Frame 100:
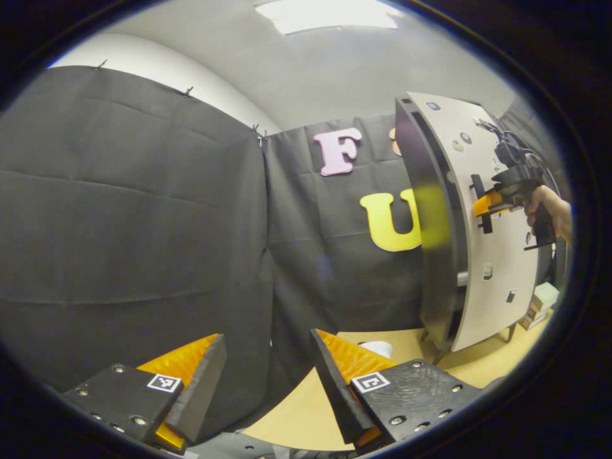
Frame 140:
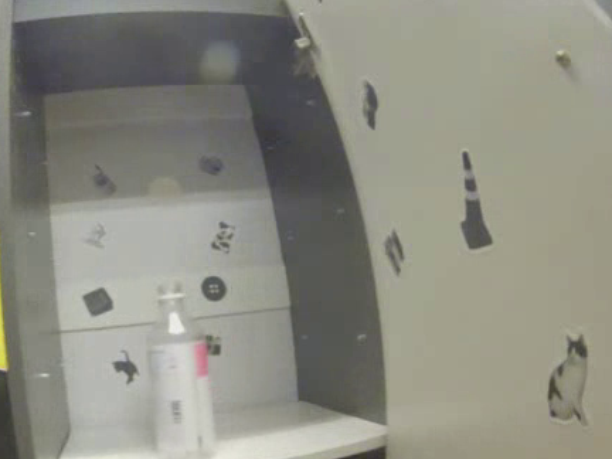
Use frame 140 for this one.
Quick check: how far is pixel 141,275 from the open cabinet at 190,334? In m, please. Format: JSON {"result_m": 0.268}
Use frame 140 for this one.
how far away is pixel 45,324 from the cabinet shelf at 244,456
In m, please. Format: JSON {"result_m": 0.295}
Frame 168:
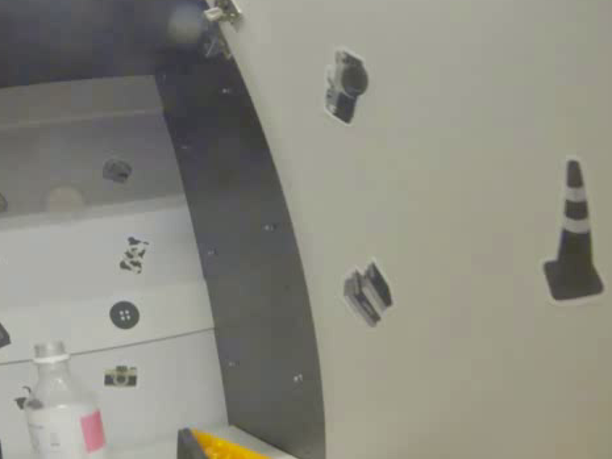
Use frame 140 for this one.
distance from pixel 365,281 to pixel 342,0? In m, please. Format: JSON {"result_m": 0.359}
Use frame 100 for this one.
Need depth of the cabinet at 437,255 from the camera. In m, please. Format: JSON {"result_m": 0.570}
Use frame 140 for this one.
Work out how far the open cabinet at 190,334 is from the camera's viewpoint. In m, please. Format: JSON {"result_m": 0.438}
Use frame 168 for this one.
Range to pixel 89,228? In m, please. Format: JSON {"result_m": 0.522}
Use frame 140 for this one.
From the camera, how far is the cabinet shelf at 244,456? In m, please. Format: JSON {"result_m": 0.418}
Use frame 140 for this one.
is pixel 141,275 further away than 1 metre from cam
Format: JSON {"result": false}
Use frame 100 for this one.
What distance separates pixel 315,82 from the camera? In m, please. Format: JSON {"result_m": 1.896}
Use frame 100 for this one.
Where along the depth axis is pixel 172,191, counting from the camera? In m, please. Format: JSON {"result_m": 0.630}
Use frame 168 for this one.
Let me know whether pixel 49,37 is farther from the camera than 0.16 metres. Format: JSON {"result": true}
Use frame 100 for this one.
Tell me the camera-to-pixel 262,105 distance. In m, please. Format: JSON {"result_m": 2.302}
